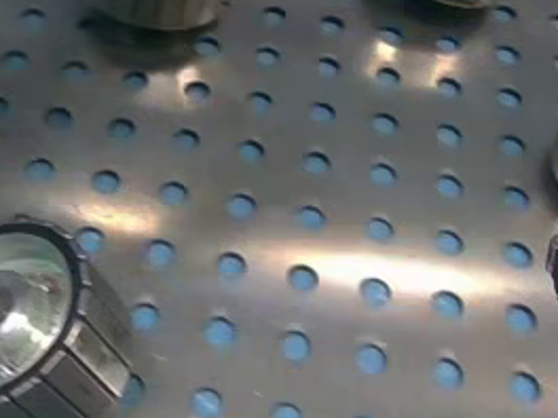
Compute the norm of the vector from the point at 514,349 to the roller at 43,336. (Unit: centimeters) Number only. 10.1
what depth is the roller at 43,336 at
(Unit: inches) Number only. 5.2
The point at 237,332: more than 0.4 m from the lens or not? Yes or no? No
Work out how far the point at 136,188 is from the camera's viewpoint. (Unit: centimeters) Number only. 18.8
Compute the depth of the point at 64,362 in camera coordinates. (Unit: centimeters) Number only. 13.2
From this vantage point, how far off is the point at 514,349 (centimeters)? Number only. 18.4
